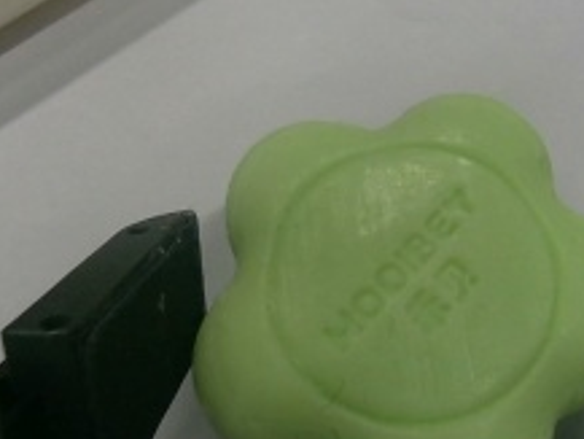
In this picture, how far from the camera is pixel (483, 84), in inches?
Around 6.0 in.

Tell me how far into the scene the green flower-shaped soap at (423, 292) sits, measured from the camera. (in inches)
Around 3.1 in.

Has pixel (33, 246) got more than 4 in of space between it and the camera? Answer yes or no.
Yes.

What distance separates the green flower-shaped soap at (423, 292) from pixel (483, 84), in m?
Around 0.094 m.

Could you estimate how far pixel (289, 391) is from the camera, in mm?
Around 80 mm.

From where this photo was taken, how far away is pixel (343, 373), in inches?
Around 3.1 in.

